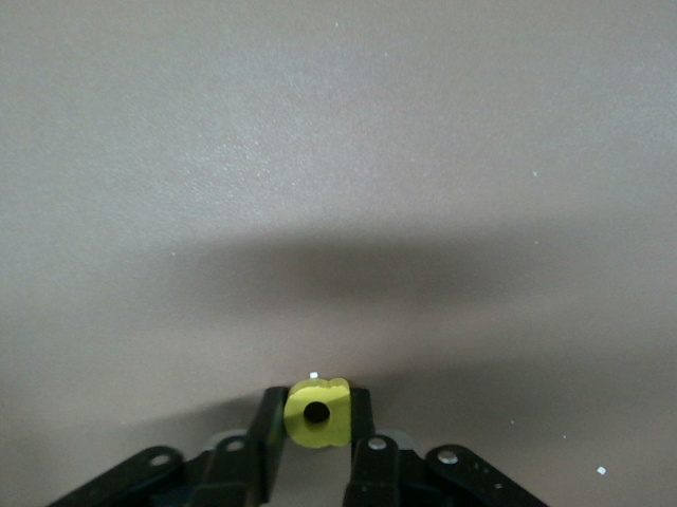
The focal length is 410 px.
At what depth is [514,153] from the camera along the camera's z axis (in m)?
0.153

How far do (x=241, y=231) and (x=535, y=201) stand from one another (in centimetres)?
11.1

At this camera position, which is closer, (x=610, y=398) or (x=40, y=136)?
(x=40, y=136)

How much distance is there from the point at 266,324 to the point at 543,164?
12.1 cm

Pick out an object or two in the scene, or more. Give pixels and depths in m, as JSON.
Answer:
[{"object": "yellow round-bowled letter", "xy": [317, 413], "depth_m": 0.156}]

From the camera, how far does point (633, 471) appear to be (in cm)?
16.9

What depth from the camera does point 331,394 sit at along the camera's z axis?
5.86 inches

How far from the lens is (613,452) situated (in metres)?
0.168

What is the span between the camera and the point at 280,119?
14.8 centimetres

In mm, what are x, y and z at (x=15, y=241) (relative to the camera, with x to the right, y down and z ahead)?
(-119, -6, 148)

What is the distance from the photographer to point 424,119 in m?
0.150

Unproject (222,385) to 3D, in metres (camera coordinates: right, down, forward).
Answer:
(-0.046, 0.049, 0.157)

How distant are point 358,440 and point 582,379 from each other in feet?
0.332

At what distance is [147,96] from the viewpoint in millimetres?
145

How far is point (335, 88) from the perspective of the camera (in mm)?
147

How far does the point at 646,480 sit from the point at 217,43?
0.792 ft
